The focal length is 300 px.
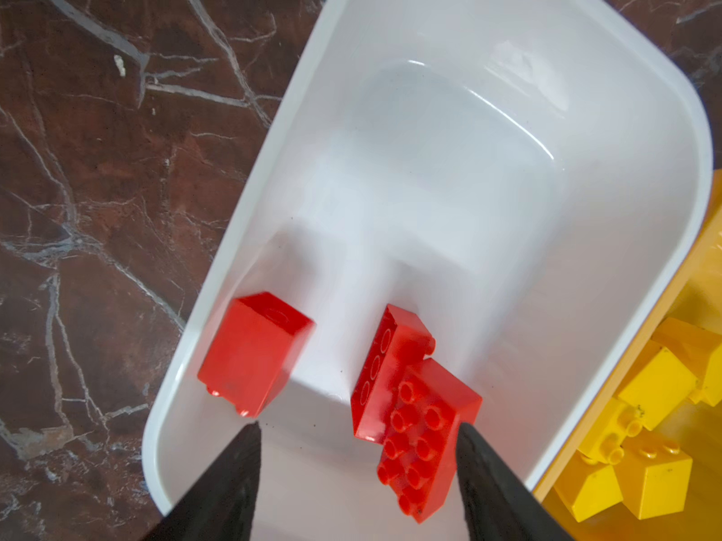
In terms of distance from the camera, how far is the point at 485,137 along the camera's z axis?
0.167 meters

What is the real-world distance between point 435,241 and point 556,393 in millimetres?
91

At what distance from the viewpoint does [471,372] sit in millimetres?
190

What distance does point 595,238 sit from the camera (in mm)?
153

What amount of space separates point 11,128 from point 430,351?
232mm

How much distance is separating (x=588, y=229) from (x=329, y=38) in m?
0.149

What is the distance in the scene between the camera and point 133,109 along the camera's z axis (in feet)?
0.496

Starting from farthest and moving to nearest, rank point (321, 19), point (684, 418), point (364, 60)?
point (684, 418), point (364, 60), point (321, 19)

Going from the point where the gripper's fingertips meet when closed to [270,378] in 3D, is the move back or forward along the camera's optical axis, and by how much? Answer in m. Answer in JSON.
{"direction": "forward", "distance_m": 0.041}

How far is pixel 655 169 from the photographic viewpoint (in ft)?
0.427

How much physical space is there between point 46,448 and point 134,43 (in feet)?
0.730

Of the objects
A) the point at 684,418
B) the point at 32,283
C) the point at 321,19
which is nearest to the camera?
the point at 321,19

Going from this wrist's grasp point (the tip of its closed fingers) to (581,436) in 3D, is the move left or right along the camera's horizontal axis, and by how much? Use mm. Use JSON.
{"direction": "right", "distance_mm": 100}

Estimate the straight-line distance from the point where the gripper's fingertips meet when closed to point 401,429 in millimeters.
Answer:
55

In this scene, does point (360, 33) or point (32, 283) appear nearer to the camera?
point (360, 33)

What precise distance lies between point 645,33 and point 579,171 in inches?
3.43

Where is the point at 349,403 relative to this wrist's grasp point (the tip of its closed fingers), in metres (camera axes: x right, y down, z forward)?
(-0.006, 0.028, 0.099)

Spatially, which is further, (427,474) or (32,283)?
(32,283)

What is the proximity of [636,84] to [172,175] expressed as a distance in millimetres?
210

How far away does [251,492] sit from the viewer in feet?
0.283

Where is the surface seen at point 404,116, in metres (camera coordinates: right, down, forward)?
(0.023, -0.076, 0.161)

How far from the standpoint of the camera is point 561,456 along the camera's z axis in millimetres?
138

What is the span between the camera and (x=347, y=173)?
16.5cm

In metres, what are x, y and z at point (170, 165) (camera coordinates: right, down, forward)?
(-0.100, -0.052, 0.158)

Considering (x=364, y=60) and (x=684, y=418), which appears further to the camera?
(x=684, y=418)

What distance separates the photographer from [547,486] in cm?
14.1

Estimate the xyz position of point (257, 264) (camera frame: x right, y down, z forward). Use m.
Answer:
(-0.054, -0.003, 0.159)
